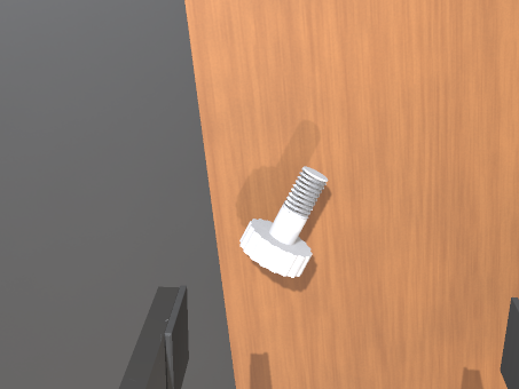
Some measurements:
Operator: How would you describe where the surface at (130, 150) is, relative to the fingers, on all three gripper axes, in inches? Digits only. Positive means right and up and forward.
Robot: [-2.6, +0.0, +3.5]
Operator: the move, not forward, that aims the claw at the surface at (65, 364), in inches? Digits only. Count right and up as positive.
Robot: [-3.6, -3.0]
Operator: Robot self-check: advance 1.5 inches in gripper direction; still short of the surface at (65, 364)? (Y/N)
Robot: Y.
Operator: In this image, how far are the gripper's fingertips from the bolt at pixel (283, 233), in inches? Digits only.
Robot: 3.6
